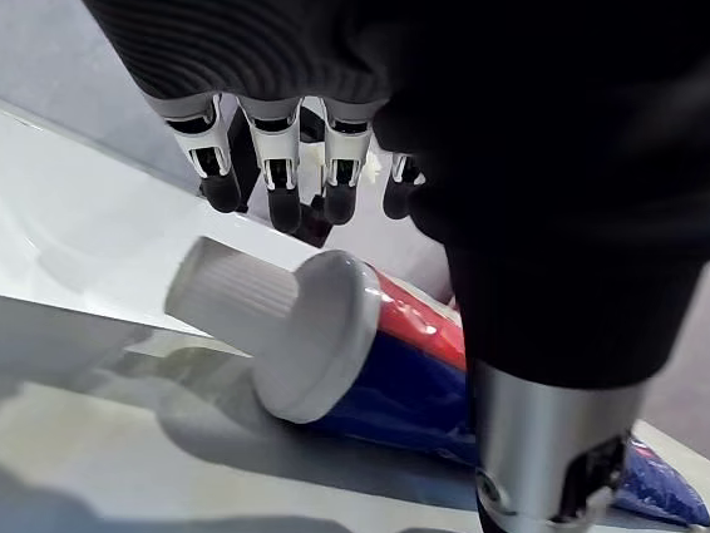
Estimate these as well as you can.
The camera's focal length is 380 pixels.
Query: which one closer to camera, point 306,428 or point 33,442?
Result: point 33,442
Query: How much distance separates the camera from point 257,385? No need to be exact.
Result: approximately 9 centimeters
Query: depth from camera for point 186,396
No need to be exact.
Result: approximately 10 centimeters
Query: What distance separates point 112,341 from the camera? No need to be exact.
Result: approximately 11 centimeters
Query: distance from camera to point 709,90? No need to be exact.
Result: approximately 4 centimeters
Query: Say the depth of point 338,92. No need to be exact.
Result: approximately 8 centimeters
